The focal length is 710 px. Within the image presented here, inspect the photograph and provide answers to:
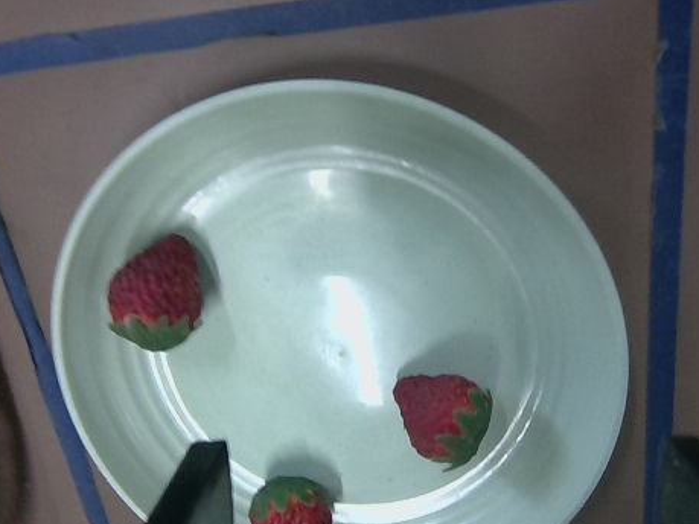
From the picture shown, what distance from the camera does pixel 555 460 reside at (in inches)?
9.70

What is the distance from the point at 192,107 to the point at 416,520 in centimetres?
17.3

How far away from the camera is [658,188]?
22.3 centimetres

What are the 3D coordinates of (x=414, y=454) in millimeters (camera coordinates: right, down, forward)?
(25, 73, 267)

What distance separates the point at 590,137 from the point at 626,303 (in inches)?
2.34

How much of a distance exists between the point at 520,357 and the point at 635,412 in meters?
0.051

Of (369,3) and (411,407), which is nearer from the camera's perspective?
(369,3)

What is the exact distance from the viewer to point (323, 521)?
0.870 feet

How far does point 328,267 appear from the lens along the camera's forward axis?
246 millimetres

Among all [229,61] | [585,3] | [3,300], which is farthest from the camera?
[3,300]

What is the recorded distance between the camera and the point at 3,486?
1.020 ft

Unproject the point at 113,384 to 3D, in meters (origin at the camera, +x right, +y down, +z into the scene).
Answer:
(-0.086, 0.045, 0.264)

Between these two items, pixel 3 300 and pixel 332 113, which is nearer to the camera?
pixel 332 113

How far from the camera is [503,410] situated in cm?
25.2

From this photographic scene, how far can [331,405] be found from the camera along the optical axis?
266 millimetres

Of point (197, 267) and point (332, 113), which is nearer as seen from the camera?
point (332, 113)

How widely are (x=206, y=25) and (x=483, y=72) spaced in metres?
0.087

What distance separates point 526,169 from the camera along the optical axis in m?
0.203

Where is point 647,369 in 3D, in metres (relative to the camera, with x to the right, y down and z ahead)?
(0.106, 0.038, 0.246)

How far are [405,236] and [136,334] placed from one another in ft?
0.306

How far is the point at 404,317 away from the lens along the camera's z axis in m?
0.248

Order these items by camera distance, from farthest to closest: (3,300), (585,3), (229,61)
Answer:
1. (3,300)
2. (229,61)
3. (585,3)

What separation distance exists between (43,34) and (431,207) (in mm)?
136
